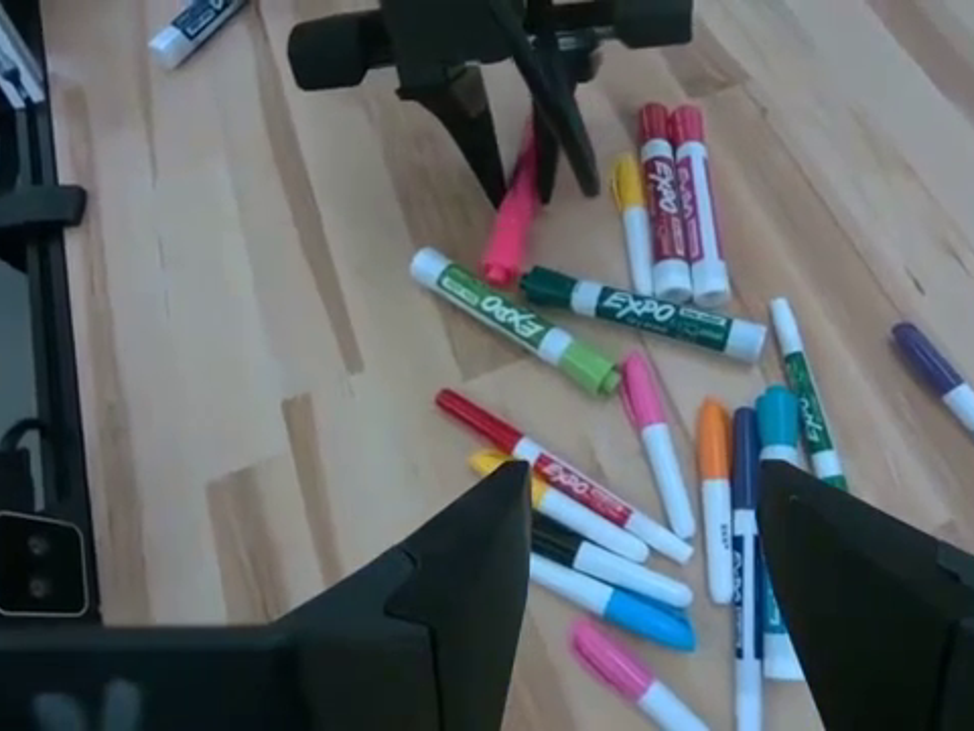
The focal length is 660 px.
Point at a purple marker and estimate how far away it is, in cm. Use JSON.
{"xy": [928, 362], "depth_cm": 30.2}
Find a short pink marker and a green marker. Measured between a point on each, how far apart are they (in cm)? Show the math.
Short pink marker: pixel (504, 254), depth ≈ 32.8 cm
Green marker: pixel (593, 372), depth ≈ 30.7 cm
Gap in the image plane ≈ 7.3 cm
Depth gap = 32.8 − 30.7 = 2.1 cm
Straight-line distance = √(gap in the image plane² + depth gap²) = √(7.3² + 2.1²) = 7.6 cm
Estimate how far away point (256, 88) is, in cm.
41.0
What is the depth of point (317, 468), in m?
0.31
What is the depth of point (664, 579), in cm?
27.4
